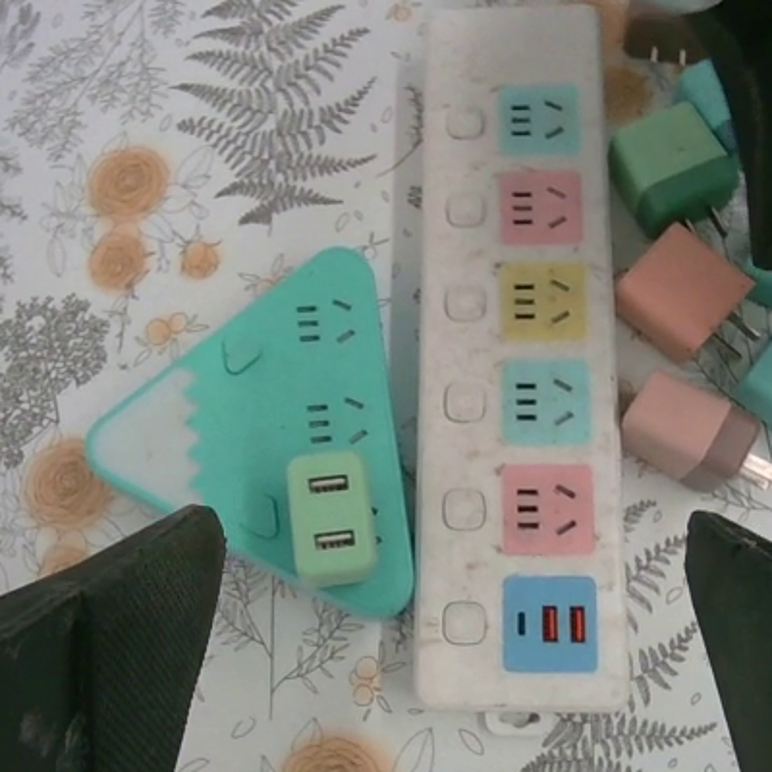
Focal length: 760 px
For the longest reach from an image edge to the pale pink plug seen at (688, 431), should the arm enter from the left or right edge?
left
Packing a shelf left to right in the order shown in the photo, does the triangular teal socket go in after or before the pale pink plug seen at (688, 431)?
before
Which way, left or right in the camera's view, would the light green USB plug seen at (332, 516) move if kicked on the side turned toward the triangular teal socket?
right
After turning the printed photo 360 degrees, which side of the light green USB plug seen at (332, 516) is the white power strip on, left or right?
right
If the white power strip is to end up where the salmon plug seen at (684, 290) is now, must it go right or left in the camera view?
right
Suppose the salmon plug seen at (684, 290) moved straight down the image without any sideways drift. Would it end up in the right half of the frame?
yes
